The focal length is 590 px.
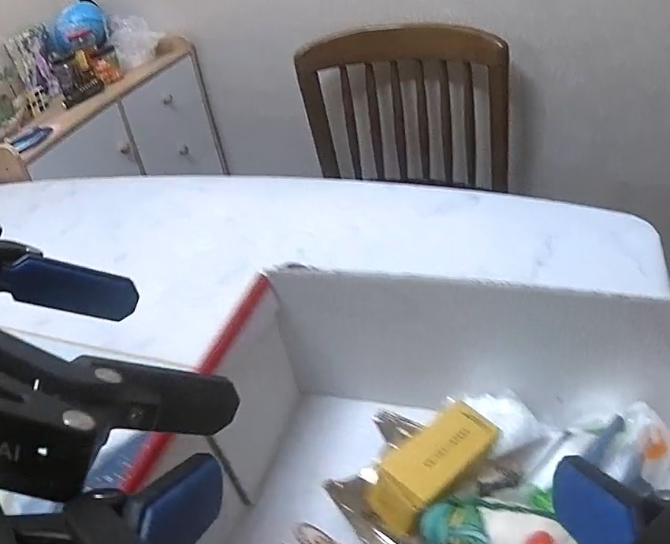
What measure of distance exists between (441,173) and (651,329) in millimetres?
1062

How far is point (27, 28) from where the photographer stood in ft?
4.153

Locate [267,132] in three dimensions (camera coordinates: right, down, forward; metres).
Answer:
(-0.178, -0.364, 1.496)

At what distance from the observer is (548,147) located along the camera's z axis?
1254 mm

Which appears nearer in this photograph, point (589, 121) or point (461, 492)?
point (461, 492)

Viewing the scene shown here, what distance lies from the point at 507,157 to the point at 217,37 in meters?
0.763

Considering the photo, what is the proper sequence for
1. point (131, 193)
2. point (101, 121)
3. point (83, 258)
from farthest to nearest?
point (101, 121) → point (131, 193) → point (83, 258)

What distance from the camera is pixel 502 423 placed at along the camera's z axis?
334 millimetres

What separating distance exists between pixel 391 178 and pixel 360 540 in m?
1.123

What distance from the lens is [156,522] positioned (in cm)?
9.4

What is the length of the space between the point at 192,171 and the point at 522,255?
44.01 inches

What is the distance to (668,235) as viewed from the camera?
4.134ft

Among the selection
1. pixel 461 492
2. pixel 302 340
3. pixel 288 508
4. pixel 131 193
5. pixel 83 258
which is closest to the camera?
pixel 461 492

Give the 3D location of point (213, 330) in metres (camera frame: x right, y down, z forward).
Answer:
(-0.108, 0.050, 0.509)

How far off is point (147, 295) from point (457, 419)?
37.6cm

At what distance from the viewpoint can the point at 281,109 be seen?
144.2 cm

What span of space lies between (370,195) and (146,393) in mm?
518

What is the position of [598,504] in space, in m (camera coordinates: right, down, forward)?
(0.051, 0.045, 0.100)

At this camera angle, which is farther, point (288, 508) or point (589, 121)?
point (589, 121)

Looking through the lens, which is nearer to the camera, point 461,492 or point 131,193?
point 461,492

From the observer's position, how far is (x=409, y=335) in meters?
0.356

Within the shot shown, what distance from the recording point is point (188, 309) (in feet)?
1.778

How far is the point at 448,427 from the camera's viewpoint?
0.301 meters
